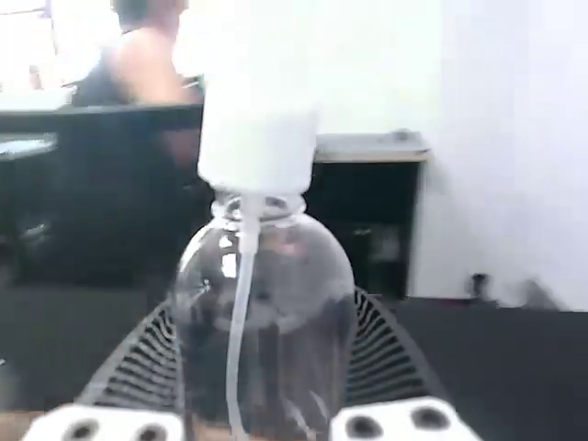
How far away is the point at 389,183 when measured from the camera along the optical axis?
6.170ft

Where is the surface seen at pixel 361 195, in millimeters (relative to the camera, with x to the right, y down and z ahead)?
(338, -98, 1921)

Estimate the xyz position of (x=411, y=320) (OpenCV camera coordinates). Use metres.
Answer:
(0.104, 0.088, 0.354)

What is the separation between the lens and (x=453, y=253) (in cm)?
188.8

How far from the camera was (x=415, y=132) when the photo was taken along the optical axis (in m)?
1.944

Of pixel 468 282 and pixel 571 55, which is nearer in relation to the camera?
pixel 571 55

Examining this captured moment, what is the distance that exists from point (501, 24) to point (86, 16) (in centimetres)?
203.3

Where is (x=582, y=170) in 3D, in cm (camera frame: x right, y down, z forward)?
(78.8, -12.3, 111.6)

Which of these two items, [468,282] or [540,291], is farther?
[468,282]

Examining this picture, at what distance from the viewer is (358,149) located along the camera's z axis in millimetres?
1850

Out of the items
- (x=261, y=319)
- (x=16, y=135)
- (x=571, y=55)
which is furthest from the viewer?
(x=571, y=55)

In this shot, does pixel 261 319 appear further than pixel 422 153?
No

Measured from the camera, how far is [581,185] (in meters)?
1.128

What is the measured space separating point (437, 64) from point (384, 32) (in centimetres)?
29.8

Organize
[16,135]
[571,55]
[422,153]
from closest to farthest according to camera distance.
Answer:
[16,135] < [571,55] < [422,153]

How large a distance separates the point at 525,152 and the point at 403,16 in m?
0.854

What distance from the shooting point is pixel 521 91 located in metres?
1.443

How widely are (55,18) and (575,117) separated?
2440 millimetres

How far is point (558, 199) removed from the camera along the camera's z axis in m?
1.255

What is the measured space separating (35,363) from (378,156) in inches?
64.89

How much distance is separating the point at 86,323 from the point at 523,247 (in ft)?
4.982

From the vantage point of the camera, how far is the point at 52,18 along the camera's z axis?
2.232 metres

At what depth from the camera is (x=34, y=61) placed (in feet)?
7.495
